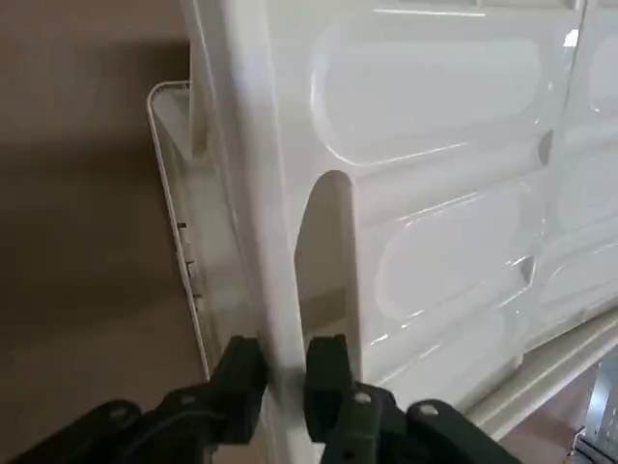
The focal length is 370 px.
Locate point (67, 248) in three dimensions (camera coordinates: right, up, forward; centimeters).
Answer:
(-17.6, -0.9, 26.6)

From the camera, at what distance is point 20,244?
0.252m

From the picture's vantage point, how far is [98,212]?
10.60 inches

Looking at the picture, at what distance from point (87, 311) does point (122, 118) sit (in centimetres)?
14.8

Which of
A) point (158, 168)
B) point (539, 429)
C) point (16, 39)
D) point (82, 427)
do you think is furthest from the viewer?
point (539, 429)

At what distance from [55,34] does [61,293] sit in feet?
0.572

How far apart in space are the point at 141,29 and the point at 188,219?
0.138 metres

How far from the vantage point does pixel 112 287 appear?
28.9 centimetres

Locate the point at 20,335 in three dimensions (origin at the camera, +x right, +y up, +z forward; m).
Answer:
(-0.210, -0.072, 0.267)

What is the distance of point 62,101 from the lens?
0.791 feet

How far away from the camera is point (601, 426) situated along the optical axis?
264.9cm

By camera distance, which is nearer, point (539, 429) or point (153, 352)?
point (153, 352)

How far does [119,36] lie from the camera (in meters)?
0.246

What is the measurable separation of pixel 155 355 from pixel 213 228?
0.400 ft

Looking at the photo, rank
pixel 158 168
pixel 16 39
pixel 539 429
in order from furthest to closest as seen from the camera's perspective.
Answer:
pixel 539 429 > pixel 158 168 > pixel 16 39

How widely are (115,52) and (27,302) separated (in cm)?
18.4

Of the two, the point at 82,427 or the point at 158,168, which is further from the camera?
the point at 158,168

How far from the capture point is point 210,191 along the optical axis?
304 millimetres

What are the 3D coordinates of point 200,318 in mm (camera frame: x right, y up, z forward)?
(-99, -73, 331)

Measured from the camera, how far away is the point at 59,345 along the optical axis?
0.923ft

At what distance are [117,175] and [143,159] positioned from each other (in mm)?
22

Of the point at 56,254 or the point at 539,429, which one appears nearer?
the point at 56,254

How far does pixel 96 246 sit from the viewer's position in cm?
27.5
